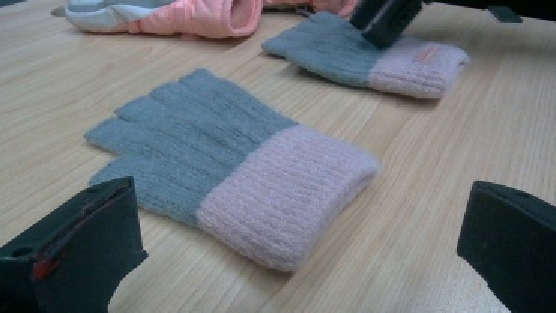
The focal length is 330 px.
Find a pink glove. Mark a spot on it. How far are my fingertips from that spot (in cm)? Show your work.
Where the fingertips would meet: pixel (296, 201), depth ≈ 11.4 cm
Pink glove: pixel (209, 17), depth ≈ 27.7 cm
Ahead = object depth − fingertip depth = 27.7 − 11.4 = 16.3 cm
Right of the fingertips ≈ -6.0 cm
Down from the fingertips ≈ -14.6 cm
Total distance = √(ahead² + right² + down²) = √(16.3² + (-6.0)² + (-14.6)²) = 22.7 cm
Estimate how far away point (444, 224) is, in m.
0.152
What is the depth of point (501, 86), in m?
0.241
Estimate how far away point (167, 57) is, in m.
0.284
